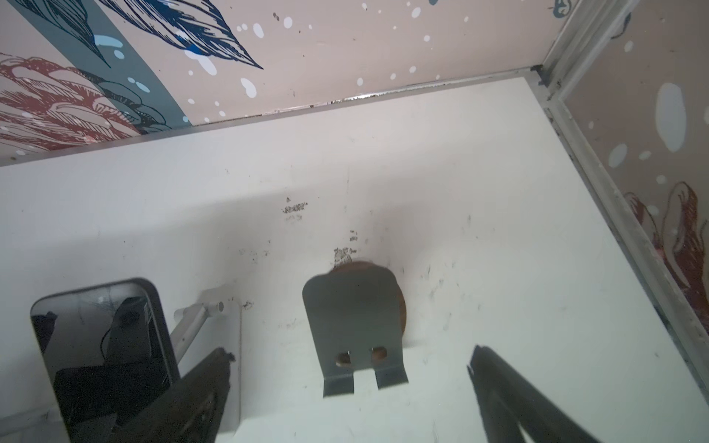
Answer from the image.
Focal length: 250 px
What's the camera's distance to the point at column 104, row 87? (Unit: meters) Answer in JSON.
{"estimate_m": 0.344}
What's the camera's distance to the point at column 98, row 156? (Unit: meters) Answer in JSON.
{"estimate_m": 0.368}
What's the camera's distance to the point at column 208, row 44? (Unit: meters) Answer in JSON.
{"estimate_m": 0.315}
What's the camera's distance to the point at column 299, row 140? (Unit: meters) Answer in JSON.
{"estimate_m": 0.345}
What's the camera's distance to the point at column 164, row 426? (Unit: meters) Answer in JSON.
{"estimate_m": 0.063}
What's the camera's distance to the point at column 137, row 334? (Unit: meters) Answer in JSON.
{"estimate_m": 0.147}
